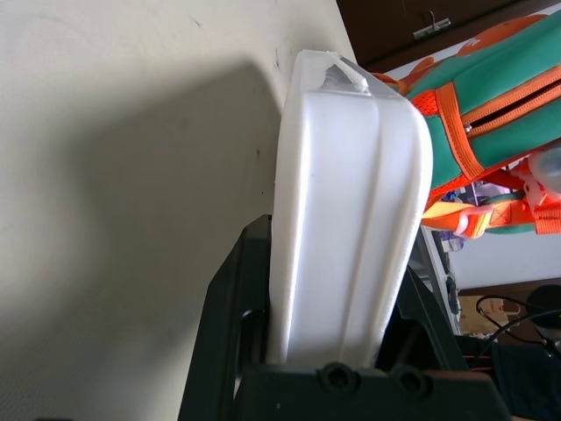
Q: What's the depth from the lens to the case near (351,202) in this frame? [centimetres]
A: 7.1
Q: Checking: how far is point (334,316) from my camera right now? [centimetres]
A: 8.0
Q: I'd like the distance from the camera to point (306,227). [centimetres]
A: 7.2
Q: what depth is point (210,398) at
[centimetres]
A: 6.3
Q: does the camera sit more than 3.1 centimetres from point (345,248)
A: Yep.
